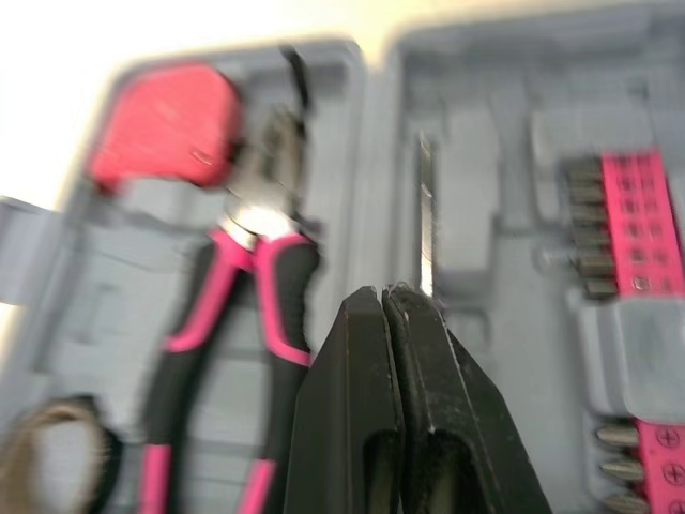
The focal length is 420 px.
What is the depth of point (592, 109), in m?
0.133
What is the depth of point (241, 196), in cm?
15.4
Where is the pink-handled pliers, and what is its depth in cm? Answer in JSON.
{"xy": [258, 240], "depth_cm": 14.4}
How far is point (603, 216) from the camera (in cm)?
12.1
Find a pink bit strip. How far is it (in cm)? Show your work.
Location: (231, 257)
Edges: (189, 350), (234, 242)
Span in the image = √((234 - 189)² + (350 - 242)²) = 117 px
Physical span ≈ 3.8 cm
Distance from the camera = focal length × physical span / span in the image = 420 × 3.8 / 117 = 13.6 cm
